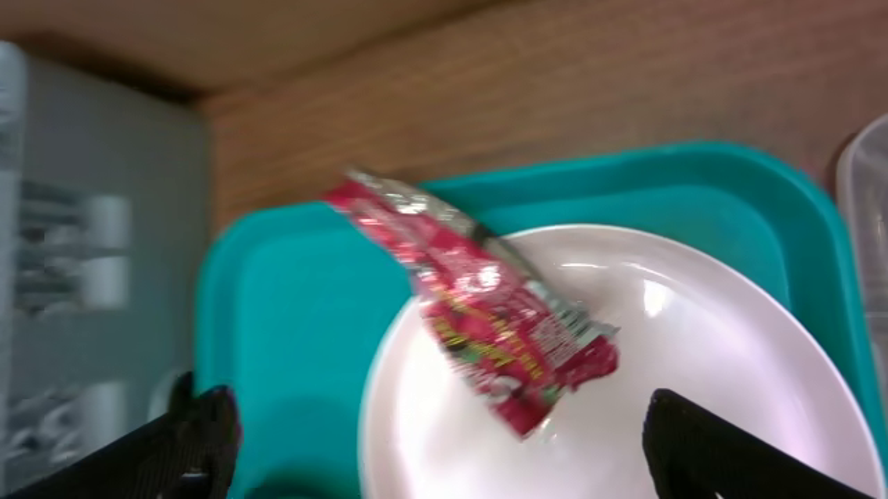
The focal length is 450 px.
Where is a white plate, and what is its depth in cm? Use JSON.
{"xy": [713, 344], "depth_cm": 17.5}
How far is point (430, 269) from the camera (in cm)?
19.0
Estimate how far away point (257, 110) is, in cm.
28.5
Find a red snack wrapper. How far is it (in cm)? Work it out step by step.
Position in the image: (522, 340)
Edge pixels: (374, 176), (573, 388)
Apparent size = √((573 - 374)² + (388 - 176)²) = 291 px
Physical size ≈ 12.6 cm
Distance = focal length · physical size / apparent size = 450 · 12.6 / 291 = 19.5 cm
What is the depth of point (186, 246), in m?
0.272
